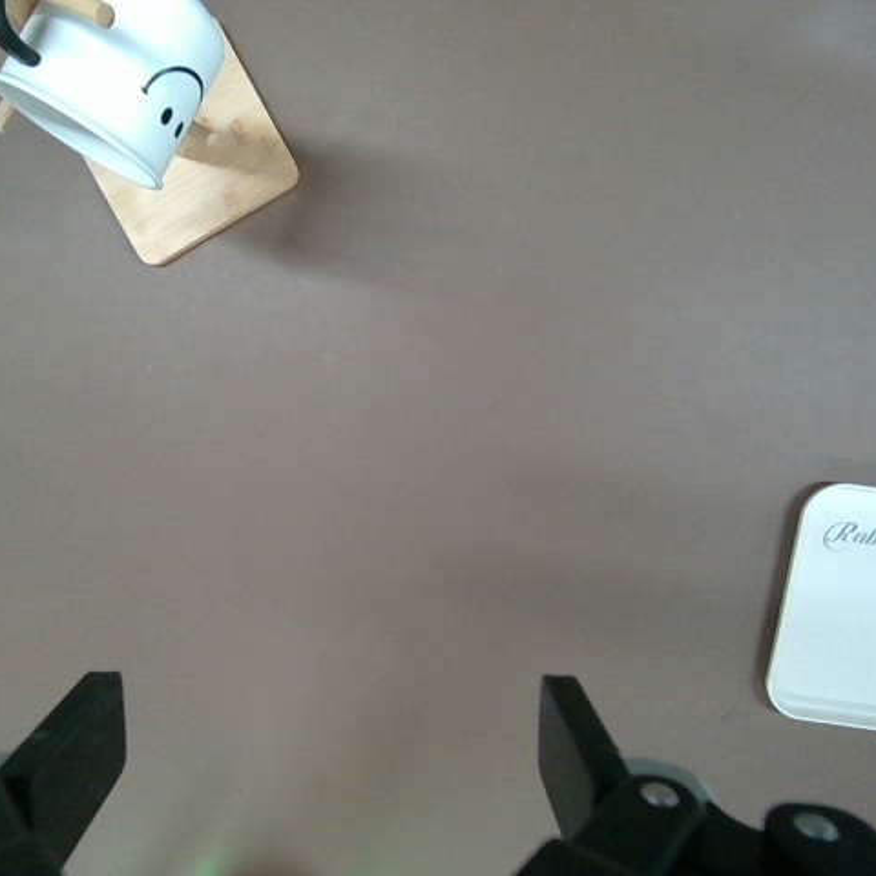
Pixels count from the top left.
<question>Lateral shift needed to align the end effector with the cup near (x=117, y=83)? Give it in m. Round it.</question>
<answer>0.11 meters to the left</answer>
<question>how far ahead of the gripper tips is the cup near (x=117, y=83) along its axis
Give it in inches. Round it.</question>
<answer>8 inches</answer>
